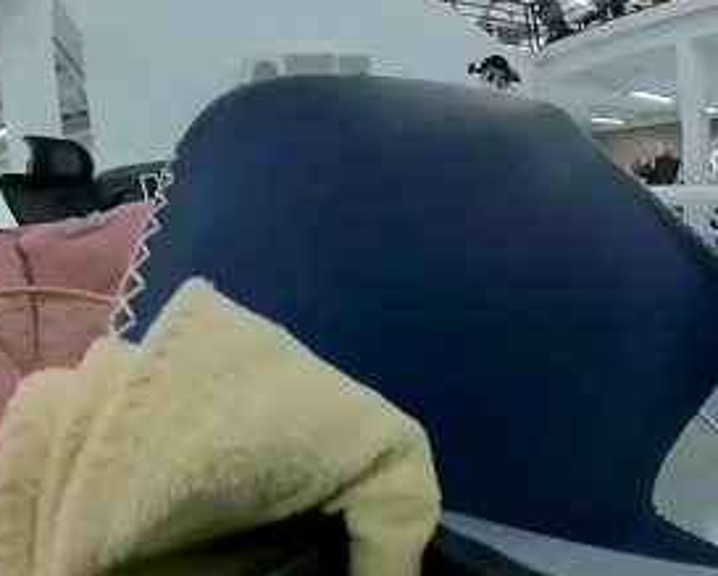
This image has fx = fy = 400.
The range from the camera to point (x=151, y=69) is eight feet.
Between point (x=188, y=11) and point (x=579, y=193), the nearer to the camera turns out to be point (x=579, y=193).
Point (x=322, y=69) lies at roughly nine feet from the camera.
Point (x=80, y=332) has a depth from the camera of three feet.
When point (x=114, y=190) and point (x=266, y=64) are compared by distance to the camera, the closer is point (x=114, y=190).
